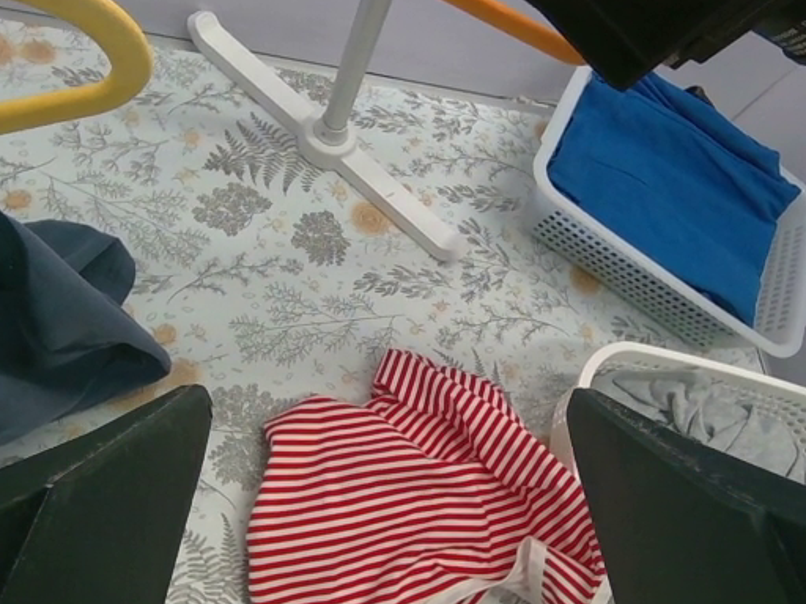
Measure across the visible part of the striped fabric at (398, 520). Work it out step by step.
True size ≈ 25.8 cm
Endpoints: (250, 573), (560, 464)
Apparent size = √((560 − 250)² + (573 − 464)²) = 329 px
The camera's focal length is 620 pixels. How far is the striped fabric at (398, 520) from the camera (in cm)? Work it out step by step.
Depth = focal length × true size / apparent size = 620 × 25.8 / 329 = 48.6 cm
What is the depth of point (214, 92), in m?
0.64
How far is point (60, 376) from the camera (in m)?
0.41
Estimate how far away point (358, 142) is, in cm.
67.5
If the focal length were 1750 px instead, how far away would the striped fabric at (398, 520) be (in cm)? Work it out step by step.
Depth = focal length × true size / apparent size = 1750 × 25.8 / 329 = 137.2 cm
